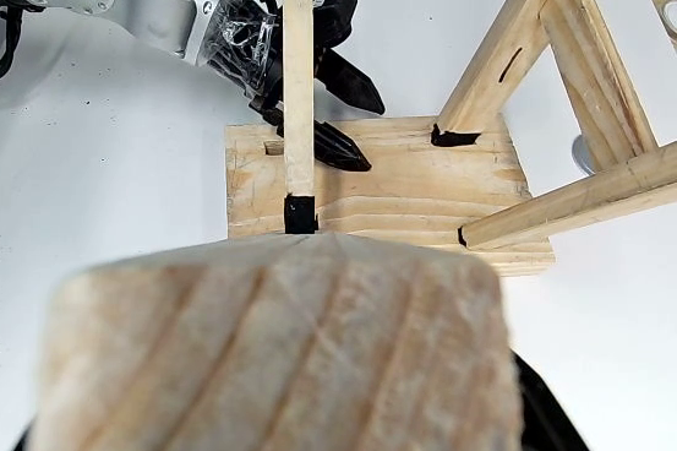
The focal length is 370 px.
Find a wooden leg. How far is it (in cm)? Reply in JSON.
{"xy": [514, 42], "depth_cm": 23.1}
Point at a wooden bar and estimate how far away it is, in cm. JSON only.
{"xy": [640, 184], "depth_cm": 15.8}
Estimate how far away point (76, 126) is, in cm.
32.3
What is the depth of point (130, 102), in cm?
33.6
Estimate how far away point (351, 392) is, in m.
0.052
